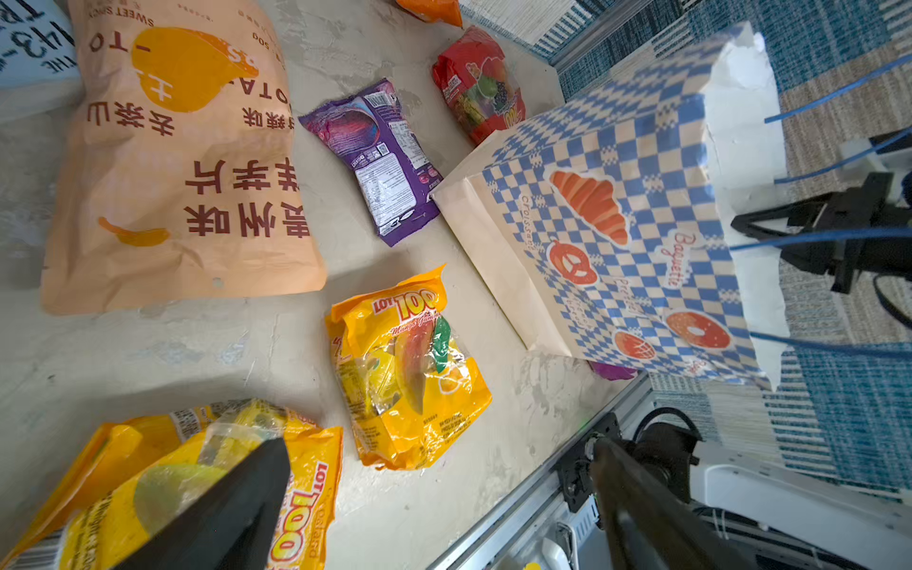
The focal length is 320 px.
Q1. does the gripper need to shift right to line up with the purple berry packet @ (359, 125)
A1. No.

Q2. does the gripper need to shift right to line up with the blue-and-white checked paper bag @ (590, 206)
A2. Yes.

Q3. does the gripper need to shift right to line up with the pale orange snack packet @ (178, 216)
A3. No.

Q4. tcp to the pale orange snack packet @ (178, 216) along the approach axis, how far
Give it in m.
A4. ~0.164 metres.

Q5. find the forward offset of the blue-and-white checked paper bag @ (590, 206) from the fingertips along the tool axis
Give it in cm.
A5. ~19.8 centimetres.

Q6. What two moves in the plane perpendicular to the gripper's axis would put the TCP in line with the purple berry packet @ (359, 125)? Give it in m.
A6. 0.081 metres to the left, 0.069 metres up.

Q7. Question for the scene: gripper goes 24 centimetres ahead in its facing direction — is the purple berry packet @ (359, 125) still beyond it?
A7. Yes.

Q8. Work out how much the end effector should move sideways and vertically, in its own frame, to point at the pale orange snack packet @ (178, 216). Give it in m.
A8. 0.183 metres to the left, 0.020 metres up.

